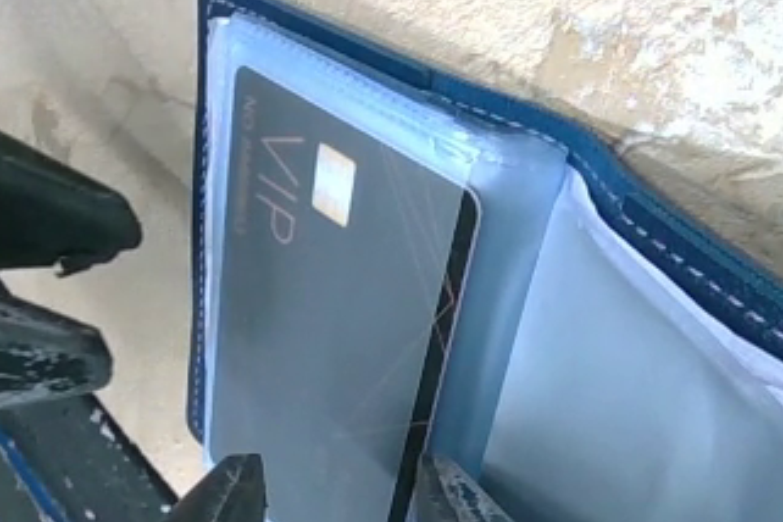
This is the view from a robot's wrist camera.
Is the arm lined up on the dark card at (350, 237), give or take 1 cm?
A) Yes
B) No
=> B
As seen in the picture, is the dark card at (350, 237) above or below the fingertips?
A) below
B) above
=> B
